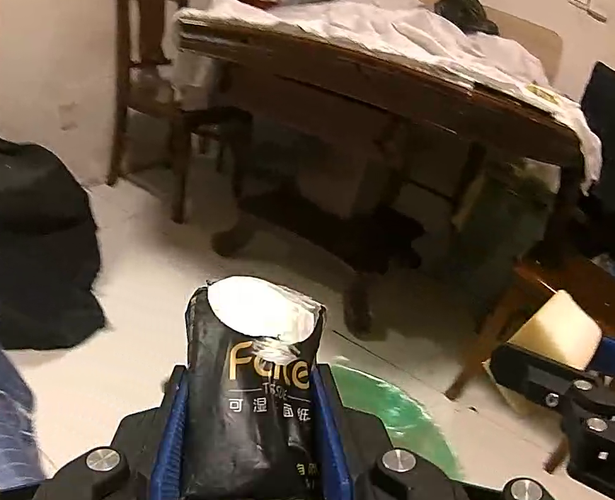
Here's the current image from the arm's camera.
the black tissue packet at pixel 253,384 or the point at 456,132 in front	The black tissue packet at pixel 253,384.
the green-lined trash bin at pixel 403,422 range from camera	15 inches.
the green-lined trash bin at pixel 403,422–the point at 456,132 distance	18 inches.
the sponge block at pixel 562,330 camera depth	6 inches.
